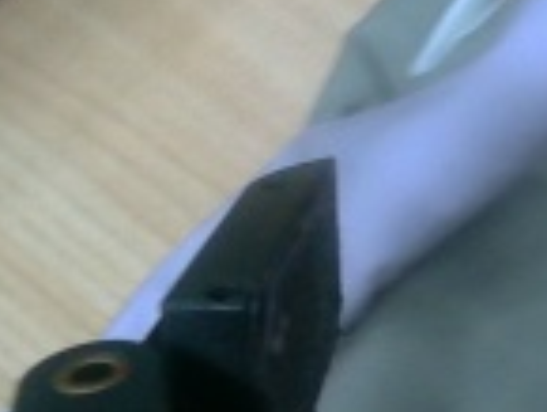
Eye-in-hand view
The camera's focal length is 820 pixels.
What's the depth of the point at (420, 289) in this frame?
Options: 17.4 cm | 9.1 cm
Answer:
17.4 cm
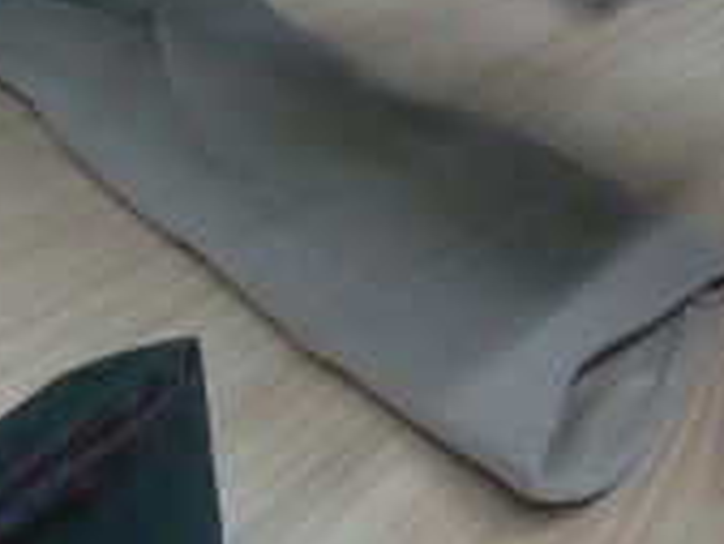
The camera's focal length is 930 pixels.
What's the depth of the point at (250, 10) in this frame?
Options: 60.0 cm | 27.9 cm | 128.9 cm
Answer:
27.9 cm
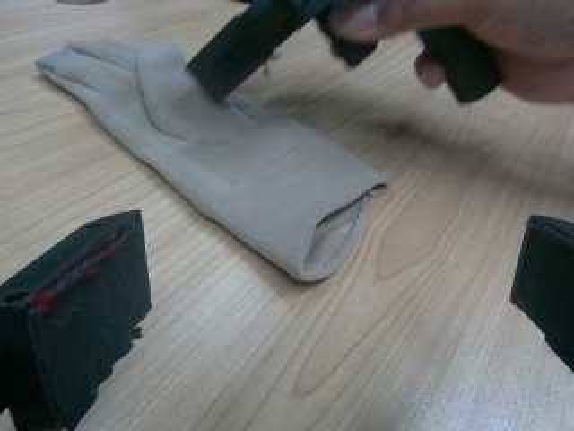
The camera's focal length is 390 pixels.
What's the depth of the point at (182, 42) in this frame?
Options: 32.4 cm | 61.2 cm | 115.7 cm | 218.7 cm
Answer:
32.4 cm
